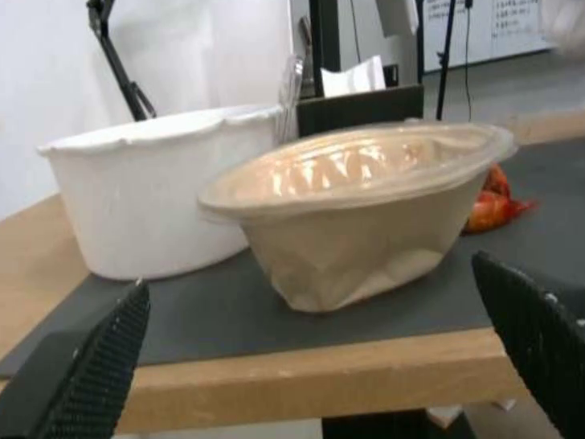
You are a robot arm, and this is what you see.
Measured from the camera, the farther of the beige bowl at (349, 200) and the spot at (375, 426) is the spot at (375, 426).
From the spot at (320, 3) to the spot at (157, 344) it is 31.6 in.
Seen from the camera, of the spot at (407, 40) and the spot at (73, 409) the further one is the spot at (407, 40).
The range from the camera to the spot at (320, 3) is 35.6 in.
